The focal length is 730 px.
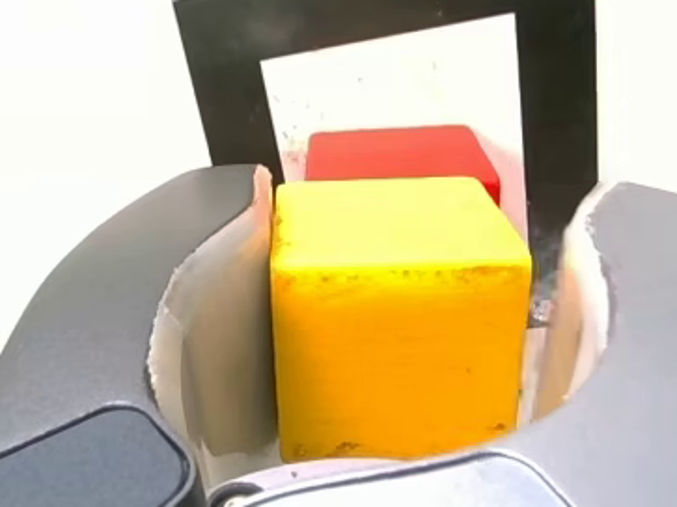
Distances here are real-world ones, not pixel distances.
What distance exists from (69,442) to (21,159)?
142 millimetres

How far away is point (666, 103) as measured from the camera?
0.607ft

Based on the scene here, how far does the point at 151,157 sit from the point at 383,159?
0.063 metres

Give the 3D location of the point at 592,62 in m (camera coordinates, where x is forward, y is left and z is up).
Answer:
(0.180, -0.060, 0.046)

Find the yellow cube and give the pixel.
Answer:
(398, 323)

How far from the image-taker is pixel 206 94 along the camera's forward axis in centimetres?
18.2

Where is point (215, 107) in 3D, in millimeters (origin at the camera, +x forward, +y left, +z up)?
(184, 32, 38)

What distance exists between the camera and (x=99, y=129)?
186 millimetres

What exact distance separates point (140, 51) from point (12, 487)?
0.135m

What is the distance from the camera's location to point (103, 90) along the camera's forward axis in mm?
181

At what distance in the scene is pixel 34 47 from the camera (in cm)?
17.6

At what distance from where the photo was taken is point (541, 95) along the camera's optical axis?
18.4 cm

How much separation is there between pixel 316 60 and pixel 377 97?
1.8 cm

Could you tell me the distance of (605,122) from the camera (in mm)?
187

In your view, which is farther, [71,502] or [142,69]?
[142,69]

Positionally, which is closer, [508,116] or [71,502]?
[71,502]

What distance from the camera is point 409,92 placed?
0.183m
